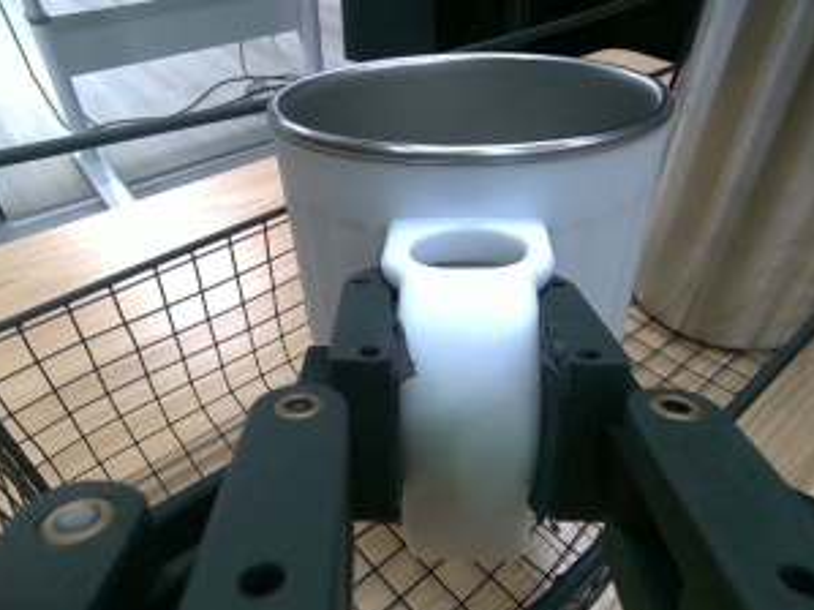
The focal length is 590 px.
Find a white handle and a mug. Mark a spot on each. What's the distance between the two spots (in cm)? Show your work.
White handle: pixel (469, 418), depth ≈ 8.5 cm
Mug: pixel (469, 162), depth ≈ 10.1 cm
Difference in the image plane ≈ 4.1 cm
Depth difference = 10.1 - 8.5 = 1.6 cm
Straight-line distance = √(difference in the image plane² + depth difference²) = √(4.1² + 1.6²) = 4.4 cm
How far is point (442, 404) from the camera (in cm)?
8.5
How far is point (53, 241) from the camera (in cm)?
32.3
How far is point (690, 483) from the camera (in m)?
0.062
